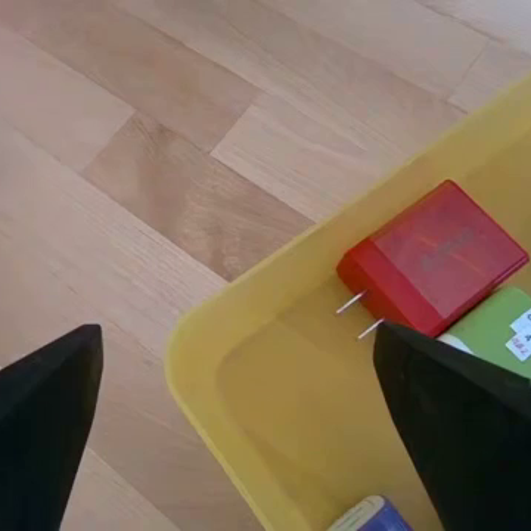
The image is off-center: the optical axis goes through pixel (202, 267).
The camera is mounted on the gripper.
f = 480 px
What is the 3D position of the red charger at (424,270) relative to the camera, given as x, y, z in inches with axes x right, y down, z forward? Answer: (3.3, 0.1, 7.2)
